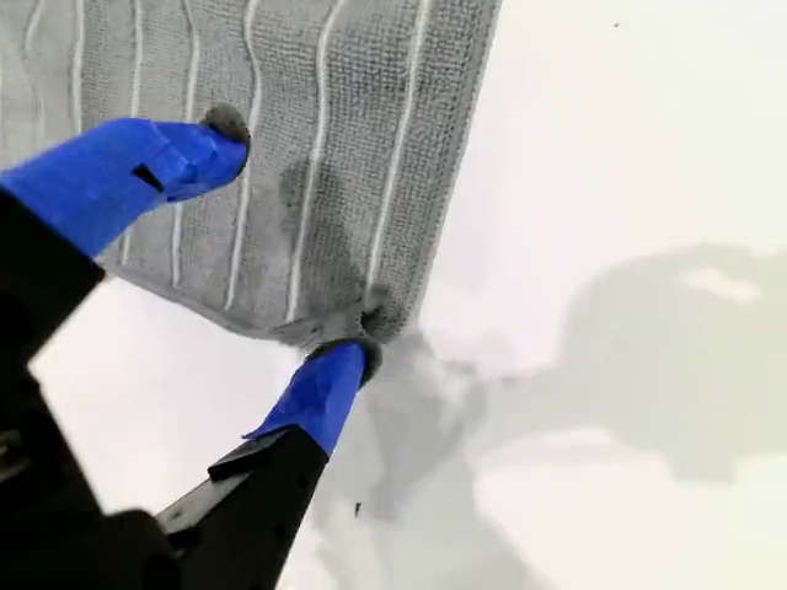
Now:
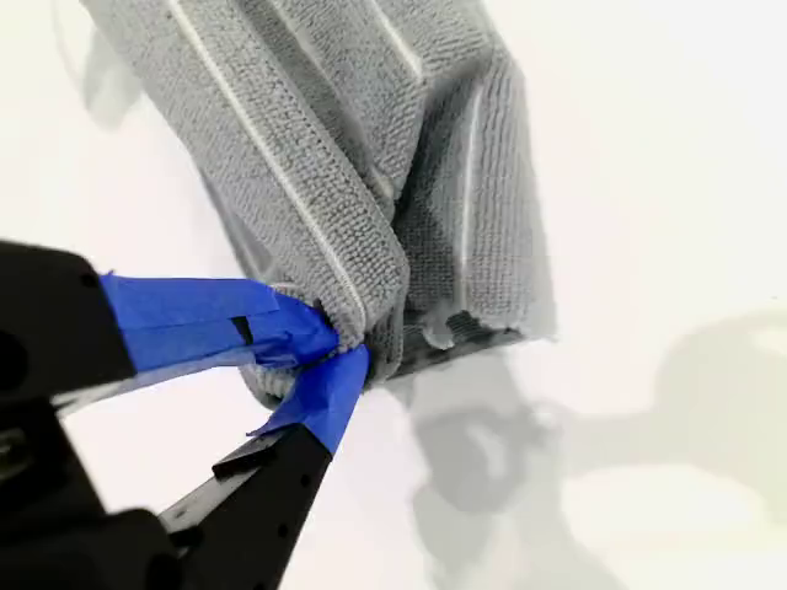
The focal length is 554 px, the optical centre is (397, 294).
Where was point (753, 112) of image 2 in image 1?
out of view
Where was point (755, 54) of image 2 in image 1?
out of view
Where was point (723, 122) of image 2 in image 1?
out of view
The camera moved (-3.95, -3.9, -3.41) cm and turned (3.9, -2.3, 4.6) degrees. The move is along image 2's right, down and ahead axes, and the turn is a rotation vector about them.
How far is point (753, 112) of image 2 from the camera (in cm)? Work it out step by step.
Same point in image 1: out of view, so can't triangulate
Depth by eye ~ 15.5 cm
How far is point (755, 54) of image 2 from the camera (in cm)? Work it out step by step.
Same point in image 1: out of view, so can't triangulate
Depth by eye ~ 15.2 cm
